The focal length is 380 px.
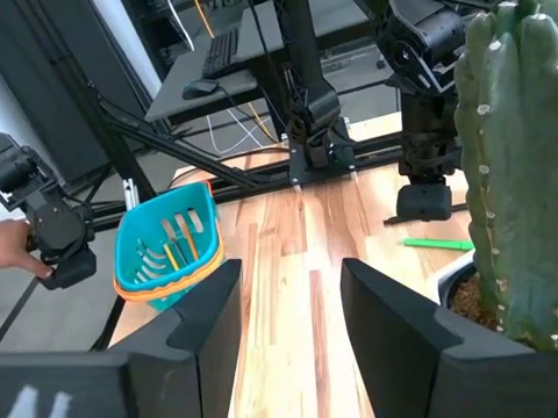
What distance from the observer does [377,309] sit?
82mm

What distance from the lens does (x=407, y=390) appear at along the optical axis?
7.1 cm

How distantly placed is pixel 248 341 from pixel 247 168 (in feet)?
1.427

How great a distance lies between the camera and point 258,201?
2.423ft

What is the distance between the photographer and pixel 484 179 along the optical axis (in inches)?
7.92

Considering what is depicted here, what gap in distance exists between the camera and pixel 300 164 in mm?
742

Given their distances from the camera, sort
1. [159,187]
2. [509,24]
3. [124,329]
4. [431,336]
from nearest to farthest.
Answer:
[431,336] → [509,24] → [124,329] → [159,187]

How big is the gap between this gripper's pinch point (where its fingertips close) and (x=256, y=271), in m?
0.495

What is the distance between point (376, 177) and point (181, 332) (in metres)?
0.661

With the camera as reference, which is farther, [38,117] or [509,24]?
[38,117]

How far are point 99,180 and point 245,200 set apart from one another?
2869 millimetres

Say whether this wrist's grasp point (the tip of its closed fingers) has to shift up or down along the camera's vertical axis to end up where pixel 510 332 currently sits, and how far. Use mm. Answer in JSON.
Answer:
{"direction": "down", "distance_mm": 72}

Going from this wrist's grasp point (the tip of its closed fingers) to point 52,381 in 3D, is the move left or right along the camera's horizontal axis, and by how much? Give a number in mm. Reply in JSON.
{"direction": "left", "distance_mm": 26}

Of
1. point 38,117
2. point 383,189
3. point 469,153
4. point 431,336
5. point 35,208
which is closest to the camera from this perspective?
point 431,336

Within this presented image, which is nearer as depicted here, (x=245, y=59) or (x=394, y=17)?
(x=394, y=17)

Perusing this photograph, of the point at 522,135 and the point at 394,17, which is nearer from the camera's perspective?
the point at 522,135

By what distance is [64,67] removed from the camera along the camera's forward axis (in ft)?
1.945

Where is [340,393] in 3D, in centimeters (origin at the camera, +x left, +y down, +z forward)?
(-6.7, 20.3, 41.7)

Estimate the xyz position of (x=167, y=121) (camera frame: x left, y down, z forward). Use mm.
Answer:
(338, -267, 1130)

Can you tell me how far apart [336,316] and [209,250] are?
189 millimetres

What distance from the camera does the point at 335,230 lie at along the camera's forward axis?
0.615 m

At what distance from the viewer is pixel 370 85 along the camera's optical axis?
117.32 inches

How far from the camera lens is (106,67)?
121.13 inches

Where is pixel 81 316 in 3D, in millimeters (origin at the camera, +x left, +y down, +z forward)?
(1043, 569, 1930)

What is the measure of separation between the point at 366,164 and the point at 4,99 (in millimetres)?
3115

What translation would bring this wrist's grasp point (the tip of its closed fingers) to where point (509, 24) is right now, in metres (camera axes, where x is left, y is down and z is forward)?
(-0.094, -0.098, 0.057)

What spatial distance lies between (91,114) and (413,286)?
1.923 ft
